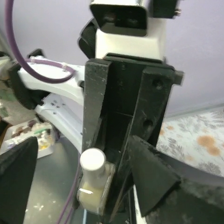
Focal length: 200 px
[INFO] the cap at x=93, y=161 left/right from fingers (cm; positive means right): 0.7
